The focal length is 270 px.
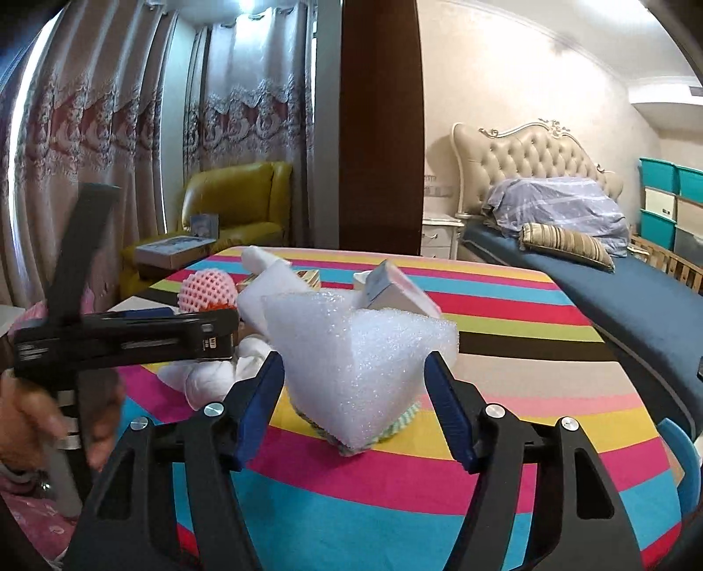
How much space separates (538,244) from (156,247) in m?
1.913

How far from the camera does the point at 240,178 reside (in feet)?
5.024

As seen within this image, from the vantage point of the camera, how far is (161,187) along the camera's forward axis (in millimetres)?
1423

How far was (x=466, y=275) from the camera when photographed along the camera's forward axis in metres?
0.472

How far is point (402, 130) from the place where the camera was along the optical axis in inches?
28.92

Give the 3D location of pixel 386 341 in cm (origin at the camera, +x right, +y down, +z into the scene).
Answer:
(1.5, 2.4, 12.3)

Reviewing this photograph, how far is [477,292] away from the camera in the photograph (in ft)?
1.333

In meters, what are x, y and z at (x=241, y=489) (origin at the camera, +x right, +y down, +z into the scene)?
(-0.074, 0.131, 0.131)

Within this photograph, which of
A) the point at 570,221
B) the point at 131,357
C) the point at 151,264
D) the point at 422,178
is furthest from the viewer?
the point at 570,221

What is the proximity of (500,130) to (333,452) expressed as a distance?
2.342 meters

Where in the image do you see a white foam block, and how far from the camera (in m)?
[356, 352], 0.115 m

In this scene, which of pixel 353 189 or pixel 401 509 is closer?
pixel 401 509

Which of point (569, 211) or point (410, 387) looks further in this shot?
point (569, 211)

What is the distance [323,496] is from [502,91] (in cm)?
256.0

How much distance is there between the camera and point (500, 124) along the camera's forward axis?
1628mm

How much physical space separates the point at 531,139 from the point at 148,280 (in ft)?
9.089

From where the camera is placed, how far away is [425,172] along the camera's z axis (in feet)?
6.060

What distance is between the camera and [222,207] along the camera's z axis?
1556 mm
